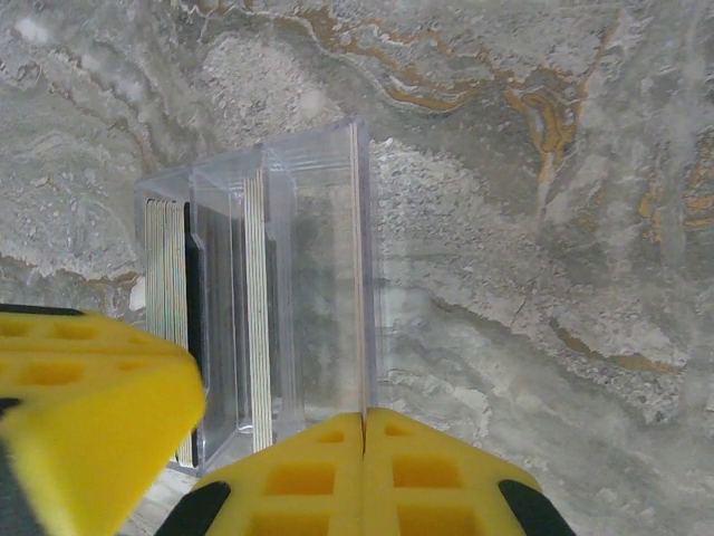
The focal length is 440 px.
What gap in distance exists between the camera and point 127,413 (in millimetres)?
85

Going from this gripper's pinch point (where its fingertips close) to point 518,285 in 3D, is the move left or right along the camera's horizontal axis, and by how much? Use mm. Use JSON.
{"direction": "right", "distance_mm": 55}

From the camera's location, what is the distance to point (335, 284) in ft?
0.571

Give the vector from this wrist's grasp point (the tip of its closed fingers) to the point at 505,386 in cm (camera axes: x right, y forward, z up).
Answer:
(5.1, 6.0, -0.6)

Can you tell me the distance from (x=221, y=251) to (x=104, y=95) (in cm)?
14.1

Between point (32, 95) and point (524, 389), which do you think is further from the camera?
point (32, 95)

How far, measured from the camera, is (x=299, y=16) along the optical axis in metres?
0.186

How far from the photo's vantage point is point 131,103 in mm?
224

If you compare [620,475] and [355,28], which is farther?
[355,28]

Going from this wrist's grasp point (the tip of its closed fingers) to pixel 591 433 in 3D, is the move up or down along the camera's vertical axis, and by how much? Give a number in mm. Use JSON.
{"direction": "down", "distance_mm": 19}

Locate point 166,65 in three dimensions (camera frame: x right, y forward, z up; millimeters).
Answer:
(-95, 215, 101)

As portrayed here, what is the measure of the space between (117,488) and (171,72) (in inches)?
7.77

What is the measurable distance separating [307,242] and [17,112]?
0.218 m

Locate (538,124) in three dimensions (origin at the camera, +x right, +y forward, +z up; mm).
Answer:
(62, 150, 50)

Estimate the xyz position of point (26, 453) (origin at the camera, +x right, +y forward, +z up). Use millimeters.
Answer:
(-54, 70, -30)

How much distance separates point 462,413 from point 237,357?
8.6cm

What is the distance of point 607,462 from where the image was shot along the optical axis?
0.462 ft

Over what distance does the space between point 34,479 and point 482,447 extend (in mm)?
133

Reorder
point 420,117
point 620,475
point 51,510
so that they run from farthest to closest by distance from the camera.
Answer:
1. point 420,117
2. point 620,475
3. point 51,510

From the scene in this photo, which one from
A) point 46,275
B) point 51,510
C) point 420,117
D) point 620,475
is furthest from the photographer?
point 46,275

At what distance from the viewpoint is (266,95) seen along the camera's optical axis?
193 millimetres

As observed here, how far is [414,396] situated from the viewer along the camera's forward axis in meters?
0.166

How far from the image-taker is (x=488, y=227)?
156 millimetres

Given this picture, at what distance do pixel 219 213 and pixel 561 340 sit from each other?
12.9 cm

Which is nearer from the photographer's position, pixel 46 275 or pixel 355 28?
pixel 355 28

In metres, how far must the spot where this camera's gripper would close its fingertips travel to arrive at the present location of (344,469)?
0.026

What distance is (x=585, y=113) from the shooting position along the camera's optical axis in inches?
5.68
